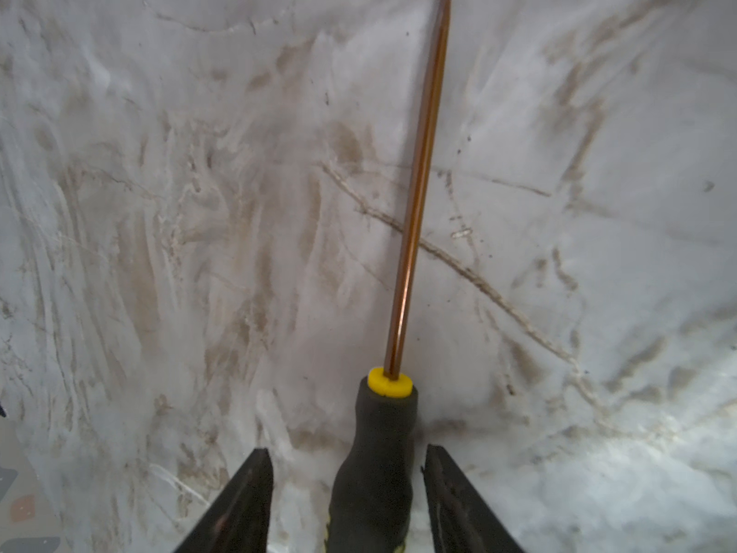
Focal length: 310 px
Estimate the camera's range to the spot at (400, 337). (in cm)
9.7 centimetres
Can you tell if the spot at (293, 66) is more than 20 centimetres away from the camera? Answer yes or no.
no
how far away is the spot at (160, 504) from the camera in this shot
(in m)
0.166 metres
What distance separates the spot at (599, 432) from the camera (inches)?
3.4 inches
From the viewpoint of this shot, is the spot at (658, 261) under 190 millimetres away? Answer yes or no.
yes
